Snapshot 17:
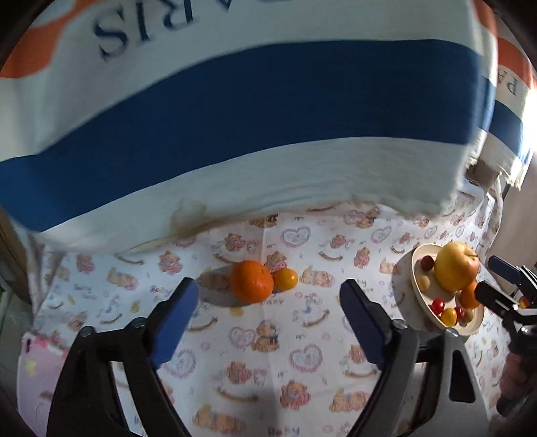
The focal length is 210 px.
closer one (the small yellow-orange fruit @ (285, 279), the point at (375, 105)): point at (375, 105)
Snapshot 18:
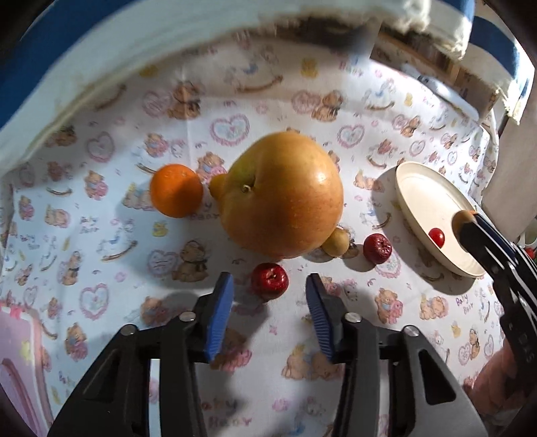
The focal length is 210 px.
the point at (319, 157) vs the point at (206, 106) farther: point at (206, 106)
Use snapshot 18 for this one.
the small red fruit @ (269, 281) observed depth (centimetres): 13.3
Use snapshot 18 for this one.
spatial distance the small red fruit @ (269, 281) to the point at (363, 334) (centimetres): 7.8
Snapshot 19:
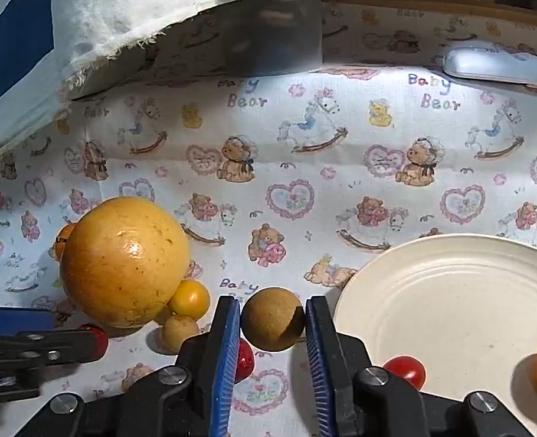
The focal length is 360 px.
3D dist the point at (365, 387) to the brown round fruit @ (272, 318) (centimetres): 5.2
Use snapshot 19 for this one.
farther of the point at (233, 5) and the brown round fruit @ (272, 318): point at (233, 5)
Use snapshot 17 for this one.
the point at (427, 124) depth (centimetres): 8.1
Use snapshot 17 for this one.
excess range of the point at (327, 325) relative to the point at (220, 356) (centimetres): 3.8
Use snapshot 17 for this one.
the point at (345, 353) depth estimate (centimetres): 18.6
